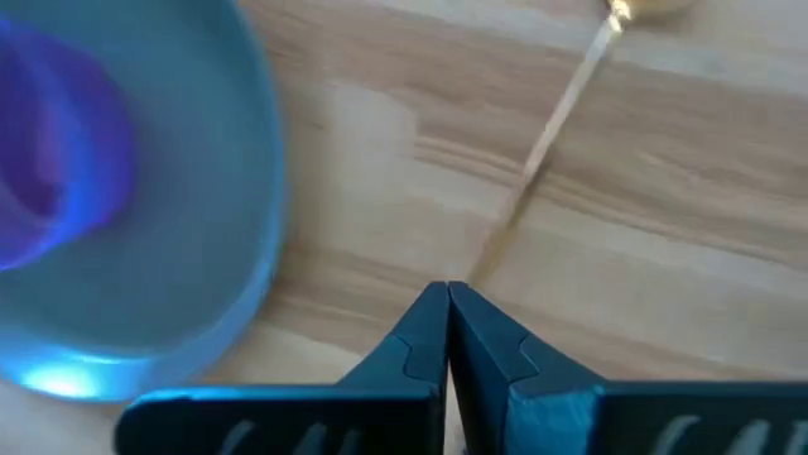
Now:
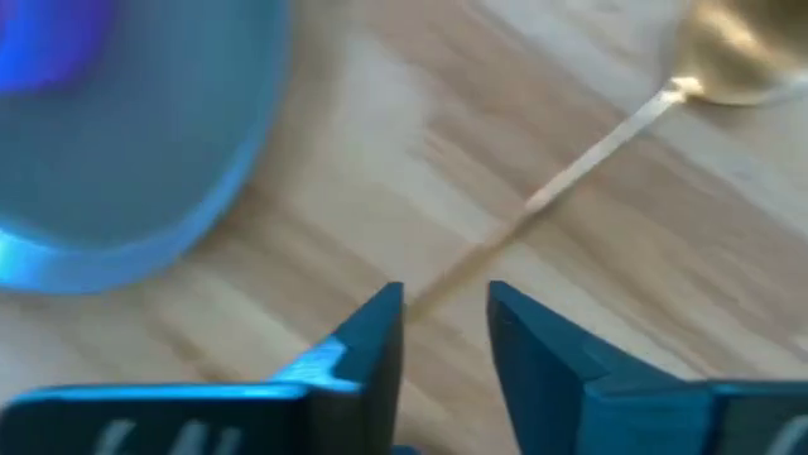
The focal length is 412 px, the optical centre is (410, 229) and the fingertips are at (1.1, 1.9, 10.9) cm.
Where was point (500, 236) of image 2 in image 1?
[512, 204]
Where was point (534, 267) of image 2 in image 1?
[558, 216]
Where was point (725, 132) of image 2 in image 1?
[676, 36]
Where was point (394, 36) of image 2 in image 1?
[363, 70]
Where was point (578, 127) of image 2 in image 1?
[545, 82]
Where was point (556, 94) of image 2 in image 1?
[516, 63]
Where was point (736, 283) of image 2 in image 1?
[746, 162]
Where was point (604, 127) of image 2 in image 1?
[568, 73]
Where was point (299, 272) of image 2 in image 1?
[356, 301]
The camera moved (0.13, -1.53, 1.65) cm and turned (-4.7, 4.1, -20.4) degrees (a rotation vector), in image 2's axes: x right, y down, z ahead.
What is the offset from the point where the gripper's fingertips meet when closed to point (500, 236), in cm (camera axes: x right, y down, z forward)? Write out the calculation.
Same point in image 1: (512, 204)
Lens distortion: small
Without the rotation = (512, 204) rotated by (4.7, -4.1, 20.4) degrees = (490, 203)
Disparity in y = 203 − 236 = -33 px
Pixels from centre = 203 − 229 = -26 px
Depth = (focal length × move down − pixels from centre × move ahead) ÷ disparity = (412 × (-1.53) − (-26) × 1.65) ÷ (-33) = (-630.36 − (-42.9)) ÷ (-33) = -587.46 ÷ (-33) = 17.8 cm
Right of the camera = (x − centre x) × depth ÷ focal length = (500 − 410) × 17.8 ÷ 412 = 3.9 cm
Down from the camera = (y − centre y) × depth ÷ focal length = (236 − 229) × 17.8 ÷ 412 = 0.3 cm
From the fingertips = (right, down, depth) − fingertips = (3.9, 0.3, 17.8) − (1.1, 1.9, 10.9) = (2.8, -1.6, 6.9) cm
Would the fingertips close on that exact spot? no
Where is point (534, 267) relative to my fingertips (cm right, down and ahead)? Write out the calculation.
Same point in image 1: (558, 216)
Lens distortion: small
Without the rotation = (558, 216) rotated by (4.7, -4.1, 20.4) degrees = (527, 230)
Disparity in y = 230 − 267 = -37 px
Pixels from centre = 230 − 229 = 1 px
Depth = (focal length × move down − pixels from centre × move ahead) ÷ disparity = (412 × (-1.53) − 1 × 1.65) ÷ (-37) = (-630.36 − 1.65) ÷ (-37) = -632.01 ÷ (-37) = 17.1 cm
Right of the camera = (x − centre x) × depth ÷ focal length = (534 − 410) × 17.1 ÷ 412 = 5.1 cm
Down from the camera = (y − centre y) × depth ÷ focal length = (267 − 229) × 17.1 ÷ 412 = 1.6 cm
From the fingertips = (right, down, depth) − fingertips = (5.1, 1.6, 17.1) − (1.1, 1.9, 10.9) = (4.0, -0.3, 6.2) cm
Would the fingertips close on that exact spot? no
